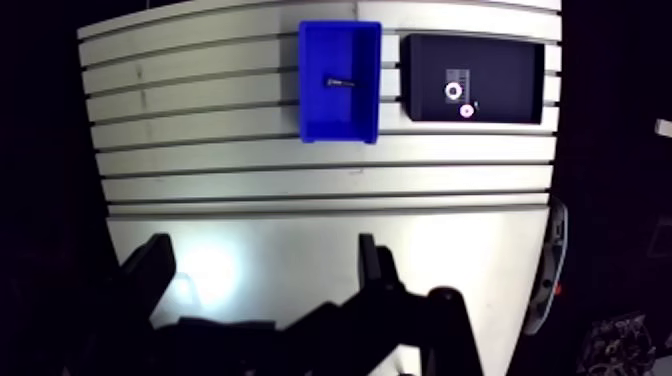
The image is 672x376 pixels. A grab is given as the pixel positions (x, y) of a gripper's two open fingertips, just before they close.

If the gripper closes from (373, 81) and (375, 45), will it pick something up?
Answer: No

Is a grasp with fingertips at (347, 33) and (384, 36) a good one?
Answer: No

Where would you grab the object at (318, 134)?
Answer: [[354, 76], [393, 80]]

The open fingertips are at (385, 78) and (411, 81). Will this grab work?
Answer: No

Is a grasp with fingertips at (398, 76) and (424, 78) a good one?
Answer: Yes

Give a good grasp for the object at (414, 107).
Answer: [[398, 76], [424, 77]]

